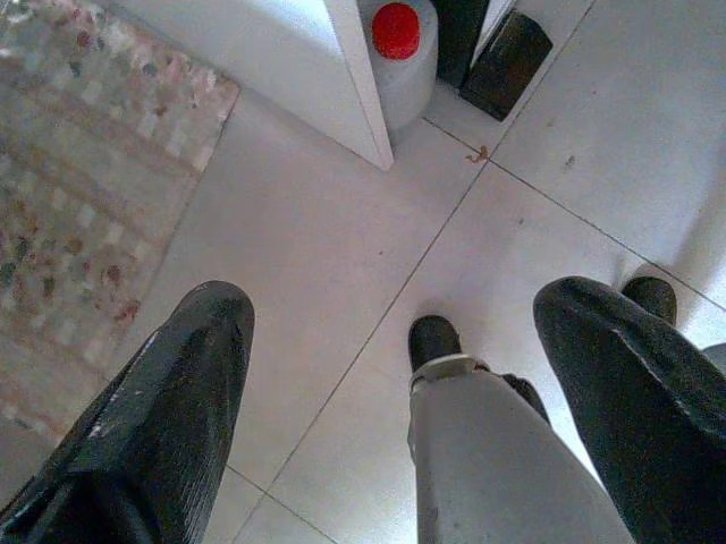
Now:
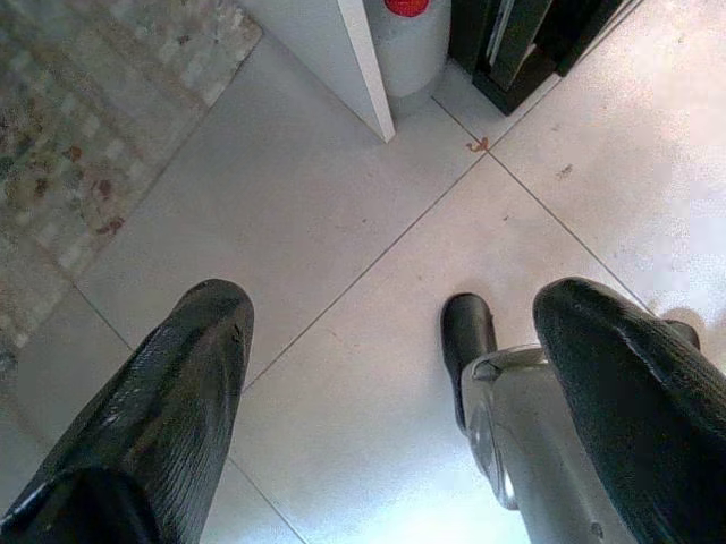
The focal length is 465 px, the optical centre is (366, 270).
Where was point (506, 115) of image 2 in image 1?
[500, 120]
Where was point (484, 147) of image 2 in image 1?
[485, 156]
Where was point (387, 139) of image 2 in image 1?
[387, 169]
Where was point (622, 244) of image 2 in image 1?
[639, 222]
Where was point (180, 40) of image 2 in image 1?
[158, 112]
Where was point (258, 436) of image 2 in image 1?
[323, 486]
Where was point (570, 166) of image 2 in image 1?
[571, 155]
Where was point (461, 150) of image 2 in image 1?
[462, 163]
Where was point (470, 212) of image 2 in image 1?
[484, 222]
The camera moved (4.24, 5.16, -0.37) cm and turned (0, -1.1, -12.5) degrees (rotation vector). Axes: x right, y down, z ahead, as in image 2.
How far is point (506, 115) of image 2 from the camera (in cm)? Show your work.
Same point in image 1: (500, 120)
Lens distortion: small
Corrected for the turn = (500, 120) rotated by (0, 1.1, 12.5) degrees = (539, 153)
Shift in y = 153 − 115 = 38 px
Pixels from centre = 153 − 270 = -117 px
Depth = (focal length × move down − pixels from centre × move ahead) ÷ shift = (465 × 5.16 − (-117) × (-0.37)) ÷ 38 = (2399.4 − 43.29) ÷ 38 = 2356.11 ÷ 38 = 62.0 cm
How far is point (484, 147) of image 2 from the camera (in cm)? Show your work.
Same point in image 1: (485, 156)
Lens distortion: small
Corrected for the turn = (485, 156) rotated by (0, 1.1, 12.5) degrees = (517, 185)
Shift in y = 185 − 147 = 38 px
Pixels from centre = 185 − 270 = -85 px
Depth = (focal length × move down − pixels from centre × move ahead) ÷ shift = (465 × 5.16 − (-85) × (-0.37)) ÷ 38 = (2399.4 − 31.45) ÷ 38 = 2367.95 ÷ 38 = 62.3 cm
